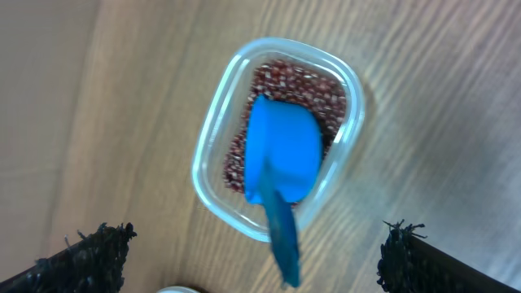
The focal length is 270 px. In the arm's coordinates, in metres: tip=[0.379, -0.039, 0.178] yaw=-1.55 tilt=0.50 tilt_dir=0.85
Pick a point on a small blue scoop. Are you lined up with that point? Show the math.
Small blue scoop: at (288, 120)
Spot straight below the gripper: (315, 176)
Gap right in the picture ≈ -0.022 m
Gap up in the picture ≈ 0.042 m
Picture right, in the arm's axes = (cos(yaw), sin(yaw)) = (cos(-1.55), sin(-1.55)) = (0.021, -1.000)
Picture up, in the arm's axes = (-sin(yaw), cos(yaw)) = (1.000, 0.021)
Move = gap right · picture right + gap up · picture up = -0.022 · (0.021, -1.000) + 0.042 · (1.000, 0.021) = (0.042, 0.023) m
New position = tip + move = (0.379, -0.039) + (0.042, 0.023) = (0.421, -0.016) m
Distance to move = √(0.042² + 0.023²) = 0.048 m
Lined up (within 0.02 m)? 0.048 ≥ 0.02, so no
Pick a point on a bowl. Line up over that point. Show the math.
Bowl: at (242, 216)
Spot straight below the gripper: (315, 176)
Gap right in the picture ≈ -0.065 m
Gap up in the picture ≈ -0.043 m
Picture right, in the arm's axes = (cos(yaw), sin(yaw)) = (cos(-1.55), sin(-1.55)) = (0.021, -1.000)
Picture up, in the arm's axes = (-sin(yaw), cos(yaw)) = (1.000, 0.021)
Move = gap right · picture right + gap up · picture up = -0.065 · (0.021, -1.000) + (-0.043) · (1.000, 0.021) = (-0.044, 0.064) m
New position = tip + move = (0.379, -0.039) + (-0.044, 0.064) = (0.335, 0.025) m
Distance to move = √((-0.044)² + 0.064²) = 0.078 m
Lined up already (within 0.02 m)? 0.078 ≥ 0.02, so no
